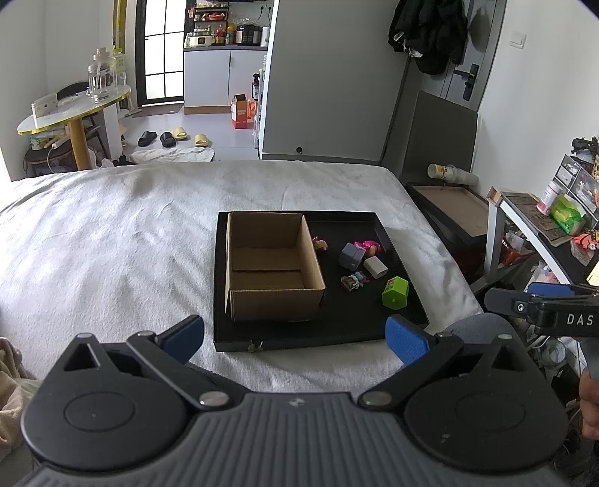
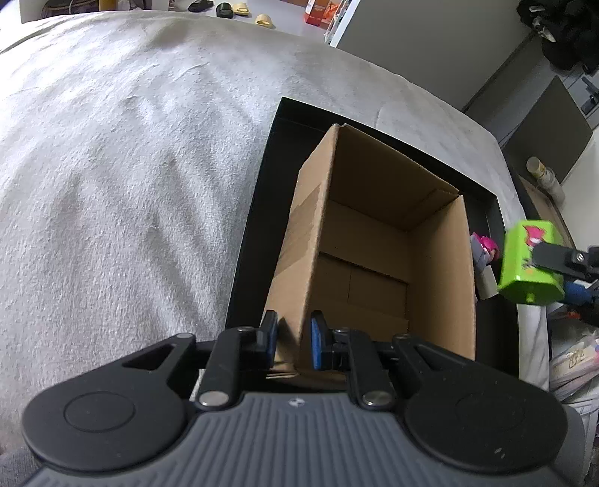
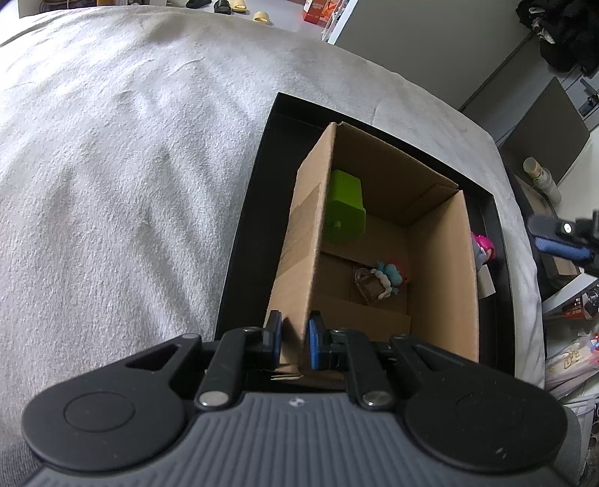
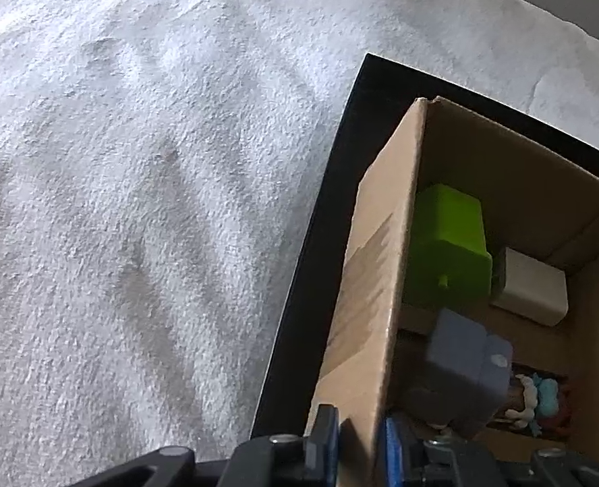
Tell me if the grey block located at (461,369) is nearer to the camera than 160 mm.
No
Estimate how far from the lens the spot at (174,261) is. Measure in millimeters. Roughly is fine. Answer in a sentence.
It's about 268 mm away.
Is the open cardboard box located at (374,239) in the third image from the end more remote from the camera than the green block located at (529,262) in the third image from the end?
Yes
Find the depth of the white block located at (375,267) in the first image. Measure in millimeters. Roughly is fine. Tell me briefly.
593 mm or so.
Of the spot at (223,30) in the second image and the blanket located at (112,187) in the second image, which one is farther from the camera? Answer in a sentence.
The spot at (223,30) in the second image sits farther back.
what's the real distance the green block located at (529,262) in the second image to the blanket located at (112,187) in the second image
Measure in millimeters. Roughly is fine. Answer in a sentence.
My estimate is 368 mm.
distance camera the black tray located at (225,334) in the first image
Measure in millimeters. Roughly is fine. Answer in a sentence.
I'd estimate 437 mm.
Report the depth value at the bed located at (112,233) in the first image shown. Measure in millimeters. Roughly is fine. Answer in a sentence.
It's about 603 mm away.
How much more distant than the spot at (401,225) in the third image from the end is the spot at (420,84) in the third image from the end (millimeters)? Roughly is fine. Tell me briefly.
Looks like 1060 mm.
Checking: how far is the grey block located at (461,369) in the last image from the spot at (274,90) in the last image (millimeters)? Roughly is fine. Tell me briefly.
About 251 mm, straight-line.
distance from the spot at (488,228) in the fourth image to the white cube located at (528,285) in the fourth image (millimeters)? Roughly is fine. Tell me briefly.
Somewhere around 41 mm.
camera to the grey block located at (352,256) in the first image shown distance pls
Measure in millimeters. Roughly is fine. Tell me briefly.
Roughly 575 mm from the viewpoint.
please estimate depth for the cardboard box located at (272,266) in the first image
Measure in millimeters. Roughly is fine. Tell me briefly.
Around 555 mm.
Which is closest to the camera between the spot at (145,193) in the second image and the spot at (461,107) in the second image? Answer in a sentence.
It's the spot at (145,193) in the second image.
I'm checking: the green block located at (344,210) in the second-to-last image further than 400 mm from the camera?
No
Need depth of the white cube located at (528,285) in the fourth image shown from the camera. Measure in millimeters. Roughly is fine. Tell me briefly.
Roughly 267 mm.
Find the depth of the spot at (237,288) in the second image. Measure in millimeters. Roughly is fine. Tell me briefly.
Depth: 226 mm.
